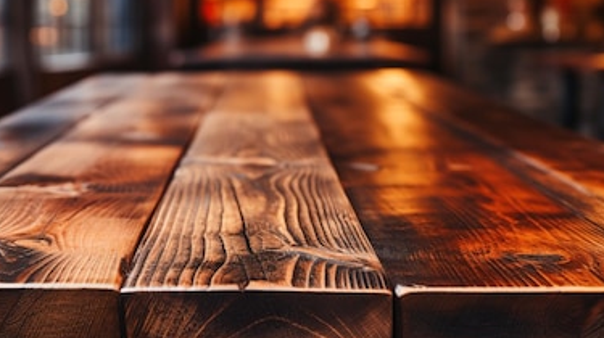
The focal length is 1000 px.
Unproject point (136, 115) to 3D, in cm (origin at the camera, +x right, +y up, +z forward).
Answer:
(-39, 13, 232)

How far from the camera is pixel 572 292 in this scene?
872 millimetres

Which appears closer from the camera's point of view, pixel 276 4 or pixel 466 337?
pixel 466 337

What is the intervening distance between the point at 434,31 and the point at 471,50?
1.84 metres

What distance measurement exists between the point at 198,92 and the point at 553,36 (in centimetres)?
875

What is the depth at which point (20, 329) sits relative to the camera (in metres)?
0.88

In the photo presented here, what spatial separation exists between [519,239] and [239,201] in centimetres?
38

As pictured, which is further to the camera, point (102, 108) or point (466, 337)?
point (102, 108)

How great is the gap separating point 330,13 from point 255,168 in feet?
37.9

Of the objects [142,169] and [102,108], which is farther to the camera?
[102,108]

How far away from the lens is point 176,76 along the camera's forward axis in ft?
11.9

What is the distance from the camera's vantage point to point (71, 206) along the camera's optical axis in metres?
1.24

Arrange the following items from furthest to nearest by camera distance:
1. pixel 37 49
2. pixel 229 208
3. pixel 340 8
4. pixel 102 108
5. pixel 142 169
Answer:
pixel 340 8
pixel 37 49
pixel 102 108
pixel 142 169
pixel 229 208

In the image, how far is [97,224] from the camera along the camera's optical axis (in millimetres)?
1127

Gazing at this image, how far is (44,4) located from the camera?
7434 millimetres

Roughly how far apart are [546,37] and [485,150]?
955 cm

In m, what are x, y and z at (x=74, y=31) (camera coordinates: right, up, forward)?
(-1.91, 1.16, 8.37)

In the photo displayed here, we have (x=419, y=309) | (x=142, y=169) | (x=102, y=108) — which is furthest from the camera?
(x=102, y=108)

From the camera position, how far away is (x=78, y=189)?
1.36 metres

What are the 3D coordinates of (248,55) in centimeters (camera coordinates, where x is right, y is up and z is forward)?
(-31, 66, 585)

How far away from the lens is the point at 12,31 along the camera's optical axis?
6.34m

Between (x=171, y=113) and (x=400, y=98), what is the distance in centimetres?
73

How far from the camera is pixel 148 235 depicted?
3.52ft
